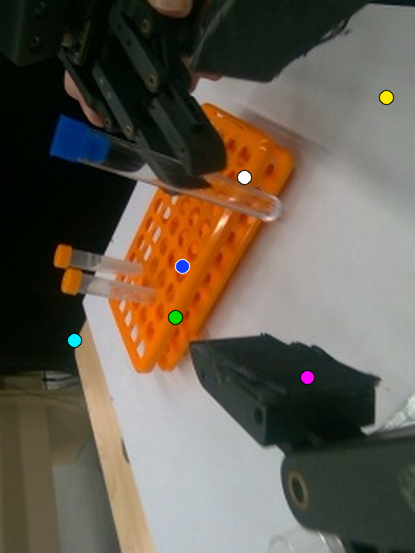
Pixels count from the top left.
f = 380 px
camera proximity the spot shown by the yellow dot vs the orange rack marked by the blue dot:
the spot shown by the yellow dot
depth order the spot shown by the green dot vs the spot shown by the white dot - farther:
the spot shown by the green dot
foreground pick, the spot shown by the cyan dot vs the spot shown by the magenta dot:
the spot shown by the magenta dot
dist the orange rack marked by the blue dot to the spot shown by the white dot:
100 mm
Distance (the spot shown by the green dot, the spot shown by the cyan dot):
1232 mm
